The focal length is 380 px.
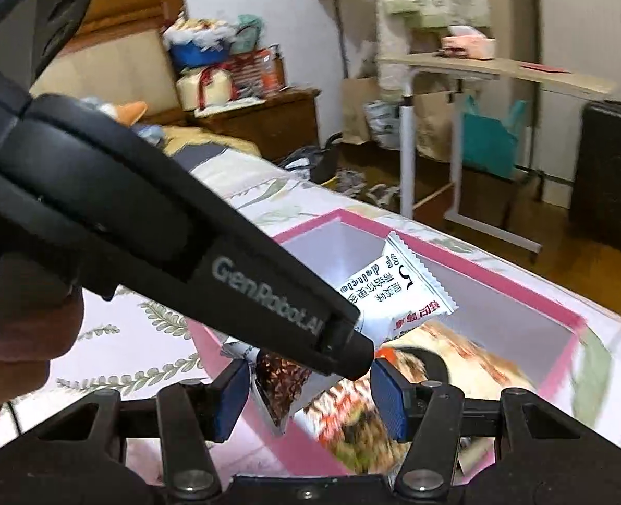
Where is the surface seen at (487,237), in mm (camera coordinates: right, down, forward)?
(652, -65, 1338)

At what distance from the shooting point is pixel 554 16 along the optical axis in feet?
3.606

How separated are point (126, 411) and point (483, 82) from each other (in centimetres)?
193.4

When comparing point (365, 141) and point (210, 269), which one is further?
point (365, 141)

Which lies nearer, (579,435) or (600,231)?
(579,435)

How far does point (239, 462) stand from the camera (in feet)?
0.948

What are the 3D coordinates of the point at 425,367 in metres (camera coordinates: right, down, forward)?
(0.086, 0.084, 0.271)

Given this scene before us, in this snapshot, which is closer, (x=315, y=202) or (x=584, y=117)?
(x=315, y=202)

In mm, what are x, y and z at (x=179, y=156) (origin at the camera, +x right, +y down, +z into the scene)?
(-372, -279, 1048)

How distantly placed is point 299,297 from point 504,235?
1.372m

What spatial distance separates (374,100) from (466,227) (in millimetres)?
729

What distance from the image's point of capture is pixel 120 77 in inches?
44.36

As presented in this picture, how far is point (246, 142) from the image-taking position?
4.066 ft

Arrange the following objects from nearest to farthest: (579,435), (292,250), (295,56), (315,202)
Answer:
(579,435), (292,250), (315,202), (295,56)

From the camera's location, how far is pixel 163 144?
1.104 metres

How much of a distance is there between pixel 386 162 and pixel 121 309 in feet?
5.365

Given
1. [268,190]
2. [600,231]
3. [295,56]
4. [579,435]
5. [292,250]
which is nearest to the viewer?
[579,435]

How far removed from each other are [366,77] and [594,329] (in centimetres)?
171.4

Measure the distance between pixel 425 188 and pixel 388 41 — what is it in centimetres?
61.5

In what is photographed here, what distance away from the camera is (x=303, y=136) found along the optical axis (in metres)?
1.415

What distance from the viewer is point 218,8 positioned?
1.345 m

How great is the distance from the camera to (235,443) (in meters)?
0.308

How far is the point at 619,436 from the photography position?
0.237 meters
